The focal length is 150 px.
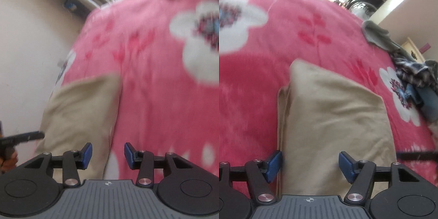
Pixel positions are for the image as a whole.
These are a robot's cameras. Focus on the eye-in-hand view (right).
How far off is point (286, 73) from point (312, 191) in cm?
17.9

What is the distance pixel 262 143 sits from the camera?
0.523ft

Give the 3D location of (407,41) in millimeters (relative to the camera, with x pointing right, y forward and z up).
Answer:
(1030, 1600, 878)

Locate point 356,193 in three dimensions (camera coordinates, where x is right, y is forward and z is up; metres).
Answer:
(0.014, 0.064, -0.040)

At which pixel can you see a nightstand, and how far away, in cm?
(412, 50), 148.7 cm

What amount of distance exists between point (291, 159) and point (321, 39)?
312 mm

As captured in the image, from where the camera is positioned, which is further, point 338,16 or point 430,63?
point 430,63

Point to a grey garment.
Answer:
[377,34]

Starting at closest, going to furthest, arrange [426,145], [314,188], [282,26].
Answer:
[314,188] → [282,26] → [426,145]

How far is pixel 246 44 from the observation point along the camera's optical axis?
0.212m

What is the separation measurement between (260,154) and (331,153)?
80 mm

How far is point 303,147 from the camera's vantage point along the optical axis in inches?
5.40

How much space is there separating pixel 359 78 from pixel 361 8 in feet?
6.403

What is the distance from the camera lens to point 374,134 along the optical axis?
0.726 ft

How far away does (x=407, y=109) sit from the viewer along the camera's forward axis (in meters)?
0.458

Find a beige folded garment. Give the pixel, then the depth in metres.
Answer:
(336,114), 0.178 metres

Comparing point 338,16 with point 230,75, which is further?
point 338,16

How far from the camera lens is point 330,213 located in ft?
0.163

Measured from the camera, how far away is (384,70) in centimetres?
50.5

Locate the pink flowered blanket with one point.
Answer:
(229, 99)

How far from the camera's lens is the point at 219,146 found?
0.127 metres
